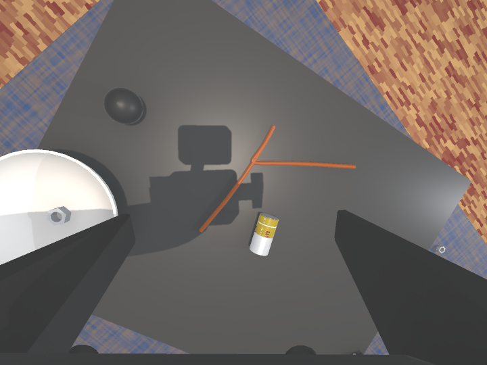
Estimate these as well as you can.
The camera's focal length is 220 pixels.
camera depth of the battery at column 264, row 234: 282mm
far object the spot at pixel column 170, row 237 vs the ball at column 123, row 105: the spot at pixel column 170, row 237
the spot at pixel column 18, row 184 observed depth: 253mm
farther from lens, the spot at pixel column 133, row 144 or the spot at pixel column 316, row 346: the spot at pixel column 316, row 346
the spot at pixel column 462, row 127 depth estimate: 1075mm
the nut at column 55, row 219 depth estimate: 266mm
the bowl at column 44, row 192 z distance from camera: 265mm
